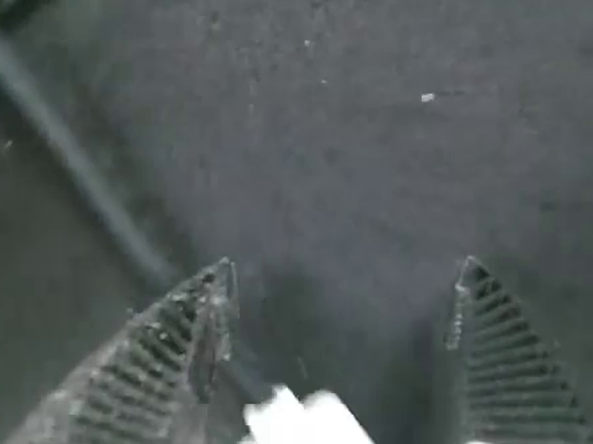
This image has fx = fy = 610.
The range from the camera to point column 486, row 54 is 137 mm.
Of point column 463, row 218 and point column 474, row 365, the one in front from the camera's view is point column 474, row 365.
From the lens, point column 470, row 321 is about 107 mm away.
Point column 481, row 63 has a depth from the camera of 137 mm.
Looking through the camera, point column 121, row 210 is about 134 mm away.
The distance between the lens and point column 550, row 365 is 98 mm.
